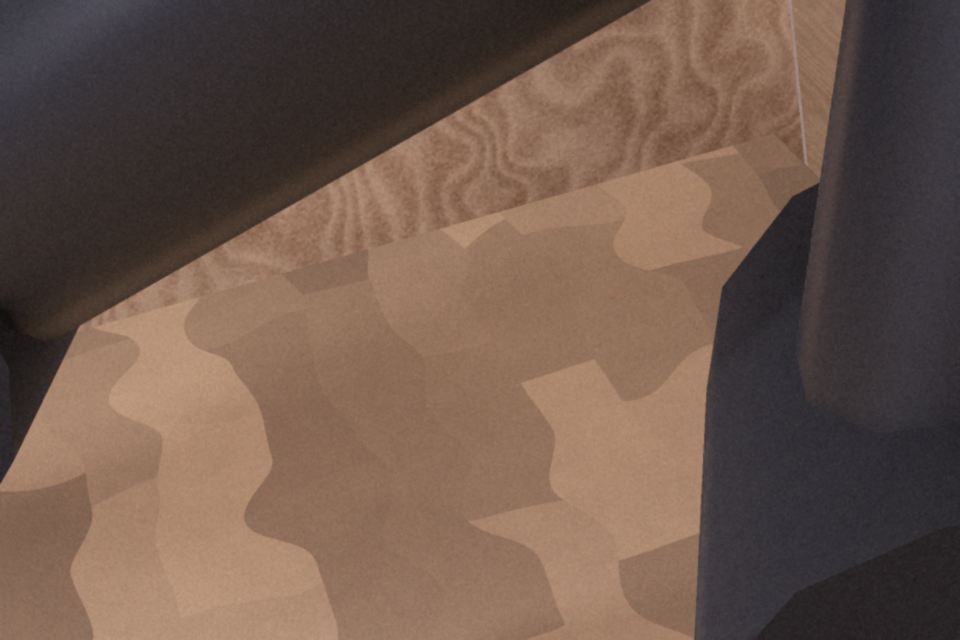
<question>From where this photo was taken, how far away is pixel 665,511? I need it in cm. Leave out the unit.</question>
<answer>71.5</answer>
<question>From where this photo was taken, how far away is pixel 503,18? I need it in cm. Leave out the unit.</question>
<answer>33.7</answer>
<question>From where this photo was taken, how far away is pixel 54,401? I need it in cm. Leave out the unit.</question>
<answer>83.4</answer>
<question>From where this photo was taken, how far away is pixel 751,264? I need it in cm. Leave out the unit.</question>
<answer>39.7</answer>
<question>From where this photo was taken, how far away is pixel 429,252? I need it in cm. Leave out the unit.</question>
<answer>88.3</answer>
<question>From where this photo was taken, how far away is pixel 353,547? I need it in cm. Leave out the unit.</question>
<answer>72.6</answer>
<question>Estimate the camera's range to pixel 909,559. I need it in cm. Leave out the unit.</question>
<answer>29.8</answer>
